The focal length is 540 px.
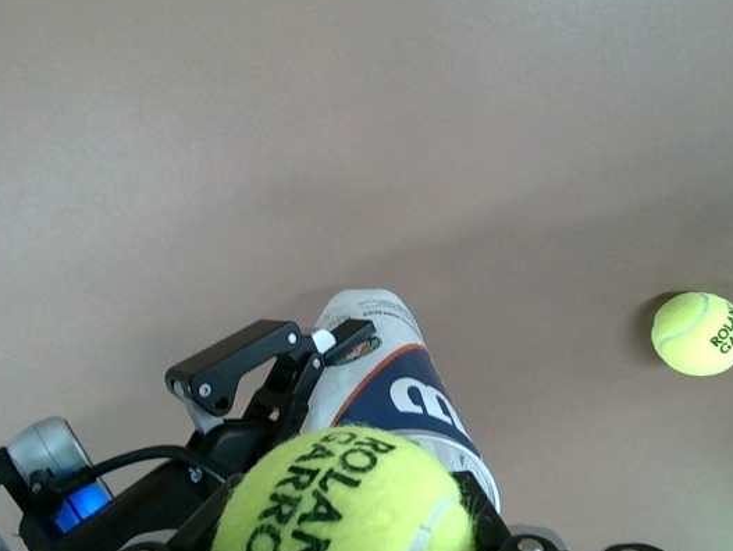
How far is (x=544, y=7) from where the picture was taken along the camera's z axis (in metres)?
0.40

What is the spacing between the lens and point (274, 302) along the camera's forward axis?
1.645 ft

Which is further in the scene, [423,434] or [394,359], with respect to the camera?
[394,359]

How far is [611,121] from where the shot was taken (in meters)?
0.41

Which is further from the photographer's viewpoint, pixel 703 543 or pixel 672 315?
pixel 703 543

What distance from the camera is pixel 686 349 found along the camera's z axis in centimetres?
40.8

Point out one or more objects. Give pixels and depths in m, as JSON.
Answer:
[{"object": "can", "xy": [398, 379], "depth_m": 0.248}]

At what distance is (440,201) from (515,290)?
4.07 inches

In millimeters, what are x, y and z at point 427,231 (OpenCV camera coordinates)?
(53, -37, 461)

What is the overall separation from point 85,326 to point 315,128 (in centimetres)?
30.0

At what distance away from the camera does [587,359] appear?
48.2 centimetres

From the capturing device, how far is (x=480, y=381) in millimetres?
502

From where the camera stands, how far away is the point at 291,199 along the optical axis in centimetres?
46.7

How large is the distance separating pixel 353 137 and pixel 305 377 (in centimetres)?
24.3

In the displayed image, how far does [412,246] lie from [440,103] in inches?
4.69

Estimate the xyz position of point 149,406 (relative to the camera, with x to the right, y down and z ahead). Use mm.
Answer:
(-223, 135, 555)

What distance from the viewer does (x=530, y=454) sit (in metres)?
0.52

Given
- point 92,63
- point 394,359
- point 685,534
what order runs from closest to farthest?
point 394,359 → point 92,63 → point 685,534
